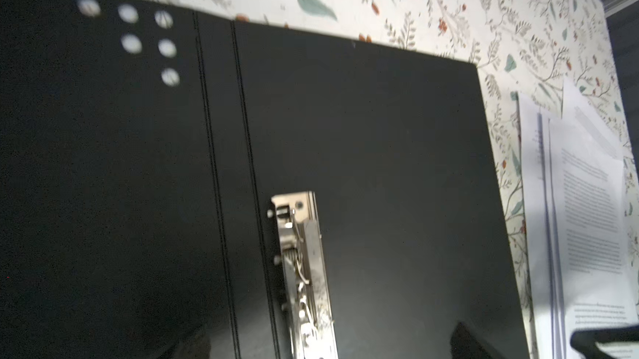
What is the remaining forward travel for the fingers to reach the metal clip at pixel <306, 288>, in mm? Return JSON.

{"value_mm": 45}

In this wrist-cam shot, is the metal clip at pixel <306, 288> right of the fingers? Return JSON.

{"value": false}

